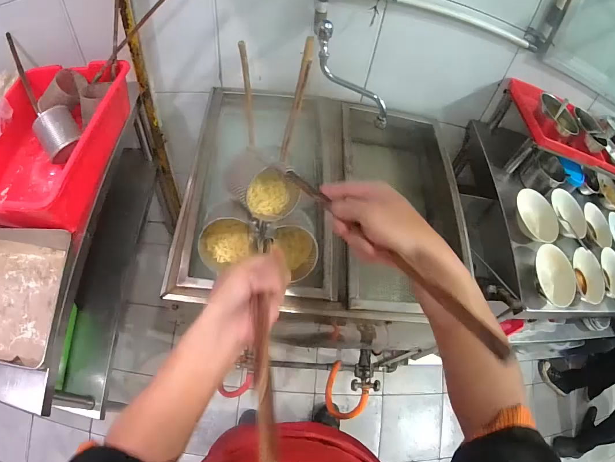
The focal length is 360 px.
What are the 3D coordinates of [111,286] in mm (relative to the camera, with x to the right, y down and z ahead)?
(-520, 147, 837)

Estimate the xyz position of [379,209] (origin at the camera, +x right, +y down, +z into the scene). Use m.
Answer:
(0.069, -0.021, 0.335)

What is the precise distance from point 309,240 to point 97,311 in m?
0.602

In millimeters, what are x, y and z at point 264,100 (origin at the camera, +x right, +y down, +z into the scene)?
(-95, -324, 835)

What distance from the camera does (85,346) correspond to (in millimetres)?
753

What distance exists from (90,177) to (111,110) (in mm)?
155

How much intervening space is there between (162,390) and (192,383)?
3.5 centimetres

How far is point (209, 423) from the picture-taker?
3.960ft

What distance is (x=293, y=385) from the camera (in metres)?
1.292

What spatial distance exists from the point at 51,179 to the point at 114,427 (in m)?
0.621

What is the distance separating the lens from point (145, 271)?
4.824 ft

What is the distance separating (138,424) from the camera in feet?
0.993

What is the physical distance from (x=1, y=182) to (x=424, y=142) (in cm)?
116.2

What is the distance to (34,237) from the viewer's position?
1.920 feet

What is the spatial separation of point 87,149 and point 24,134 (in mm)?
323

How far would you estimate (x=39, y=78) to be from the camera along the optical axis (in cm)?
65.4

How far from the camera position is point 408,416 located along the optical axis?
136.7cm

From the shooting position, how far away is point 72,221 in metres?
0.573
